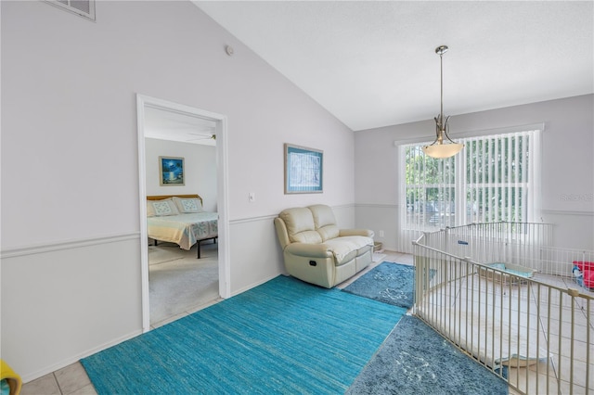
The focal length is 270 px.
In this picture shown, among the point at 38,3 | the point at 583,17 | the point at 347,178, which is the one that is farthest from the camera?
the point at 347,178

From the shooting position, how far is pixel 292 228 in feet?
12.2

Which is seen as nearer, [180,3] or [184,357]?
[184,357]

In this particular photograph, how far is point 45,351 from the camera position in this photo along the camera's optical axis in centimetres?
193

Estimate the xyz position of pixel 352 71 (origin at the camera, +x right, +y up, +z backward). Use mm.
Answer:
(748, 1703, -3596)

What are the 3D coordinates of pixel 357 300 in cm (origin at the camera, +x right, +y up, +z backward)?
(70, -119, -304)

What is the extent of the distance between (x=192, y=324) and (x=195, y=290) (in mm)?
864

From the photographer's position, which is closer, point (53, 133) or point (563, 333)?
point (53, 133)

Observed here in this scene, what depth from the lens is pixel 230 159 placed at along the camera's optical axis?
318 cm

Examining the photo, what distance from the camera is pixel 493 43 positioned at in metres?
2.75

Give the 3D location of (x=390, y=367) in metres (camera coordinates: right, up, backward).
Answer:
(0.68, -1.25, -1.94)

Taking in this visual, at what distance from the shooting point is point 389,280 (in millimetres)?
3660

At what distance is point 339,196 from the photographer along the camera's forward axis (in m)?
5.33

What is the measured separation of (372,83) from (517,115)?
7.51 feet

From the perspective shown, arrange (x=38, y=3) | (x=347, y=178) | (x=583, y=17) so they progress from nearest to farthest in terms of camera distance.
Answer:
(x=38, y=3) → (x=583, y=17) → (x=347, y=178)

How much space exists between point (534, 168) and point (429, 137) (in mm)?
1548

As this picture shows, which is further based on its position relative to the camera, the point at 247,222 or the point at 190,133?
the point at 190,133

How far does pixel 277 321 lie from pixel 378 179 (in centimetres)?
374

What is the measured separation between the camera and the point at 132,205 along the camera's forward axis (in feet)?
7.78

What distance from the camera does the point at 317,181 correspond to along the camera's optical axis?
15.4 feet

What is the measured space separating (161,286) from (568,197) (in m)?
5.73

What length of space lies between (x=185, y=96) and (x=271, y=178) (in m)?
1.50

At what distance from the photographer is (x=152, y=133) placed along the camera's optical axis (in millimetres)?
5926
